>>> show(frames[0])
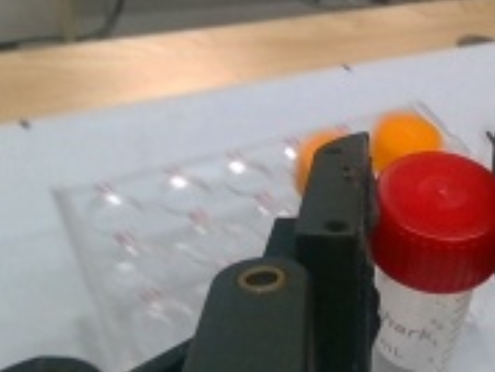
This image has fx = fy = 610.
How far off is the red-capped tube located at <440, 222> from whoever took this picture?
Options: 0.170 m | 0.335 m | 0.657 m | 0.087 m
0.087 m
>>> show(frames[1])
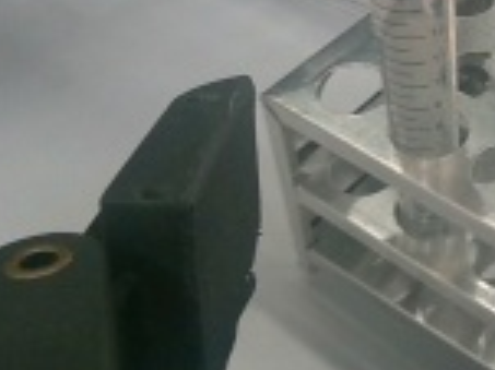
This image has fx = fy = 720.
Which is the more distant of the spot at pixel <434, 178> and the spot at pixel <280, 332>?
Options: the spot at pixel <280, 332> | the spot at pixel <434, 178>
the spot at pixel <280, 332>
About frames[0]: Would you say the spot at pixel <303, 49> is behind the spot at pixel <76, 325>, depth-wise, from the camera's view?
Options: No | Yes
Yes
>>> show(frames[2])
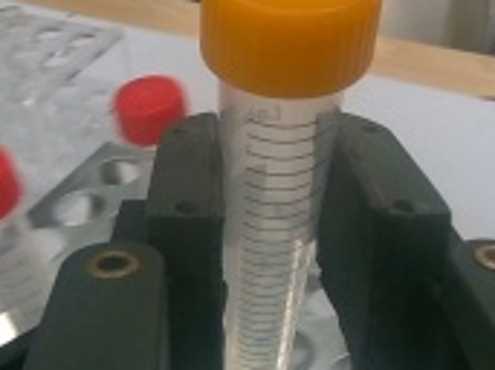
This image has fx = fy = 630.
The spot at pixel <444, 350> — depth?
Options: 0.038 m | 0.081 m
0.081 m
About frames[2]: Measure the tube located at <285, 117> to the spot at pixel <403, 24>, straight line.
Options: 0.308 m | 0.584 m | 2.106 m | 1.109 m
2.106 m
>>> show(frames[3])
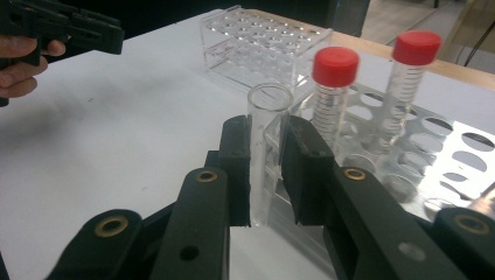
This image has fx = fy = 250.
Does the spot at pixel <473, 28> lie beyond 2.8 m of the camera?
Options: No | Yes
No
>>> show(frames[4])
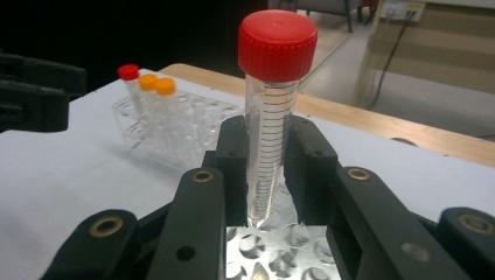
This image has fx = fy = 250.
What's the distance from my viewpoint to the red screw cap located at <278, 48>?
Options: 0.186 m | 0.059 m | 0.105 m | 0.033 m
0.059 m
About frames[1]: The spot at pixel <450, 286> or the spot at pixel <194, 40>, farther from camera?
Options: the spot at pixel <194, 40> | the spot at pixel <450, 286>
the spot at pixel <194, 40>
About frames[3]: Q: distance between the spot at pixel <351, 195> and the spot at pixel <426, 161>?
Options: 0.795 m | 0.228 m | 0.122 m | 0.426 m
0.122 m
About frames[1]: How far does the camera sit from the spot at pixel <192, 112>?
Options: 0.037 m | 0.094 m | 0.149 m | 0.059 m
0.094 m
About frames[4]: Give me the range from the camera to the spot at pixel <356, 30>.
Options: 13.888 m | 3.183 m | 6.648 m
3.183 m
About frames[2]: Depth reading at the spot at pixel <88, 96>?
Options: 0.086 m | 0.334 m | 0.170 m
0.334 m
